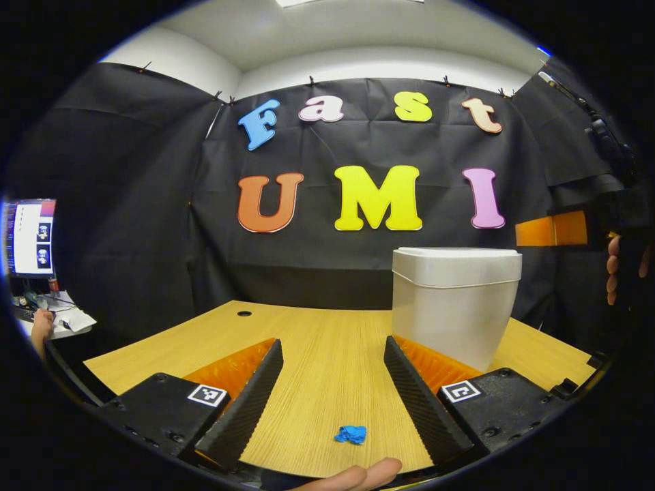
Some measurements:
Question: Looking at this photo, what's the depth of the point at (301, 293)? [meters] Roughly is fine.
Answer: Around 0.77 meters.

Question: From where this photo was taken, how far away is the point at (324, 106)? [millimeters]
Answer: Maybe 805 millimeters.

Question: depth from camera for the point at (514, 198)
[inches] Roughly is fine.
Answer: Estimated at 25 inches.

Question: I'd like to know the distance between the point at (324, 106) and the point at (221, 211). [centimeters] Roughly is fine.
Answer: It's about 71 centimeters.

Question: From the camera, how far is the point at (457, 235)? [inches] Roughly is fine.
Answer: 27 inches or so.

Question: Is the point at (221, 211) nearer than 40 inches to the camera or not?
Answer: Yep.

